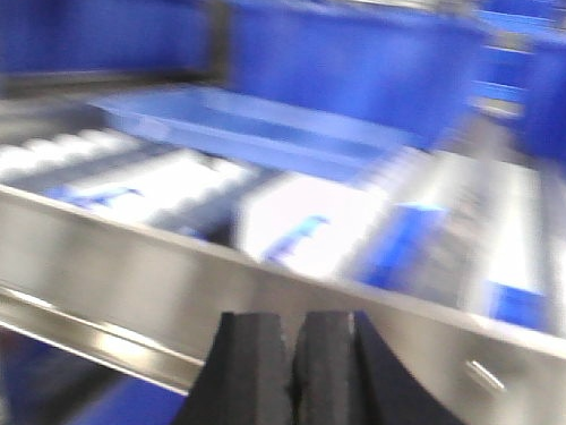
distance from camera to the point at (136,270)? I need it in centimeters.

33.0 centimeters

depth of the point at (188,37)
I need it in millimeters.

1046 millimeters

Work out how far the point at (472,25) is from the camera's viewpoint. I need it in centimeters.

68.3 centimeters

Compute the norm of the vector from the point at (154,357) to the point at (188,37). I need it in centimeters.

81.9 centimeters

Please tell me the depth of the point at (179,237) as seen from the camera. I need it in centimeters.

32.1 centimeters

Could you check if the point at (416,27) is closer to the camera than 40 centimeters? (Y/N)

N

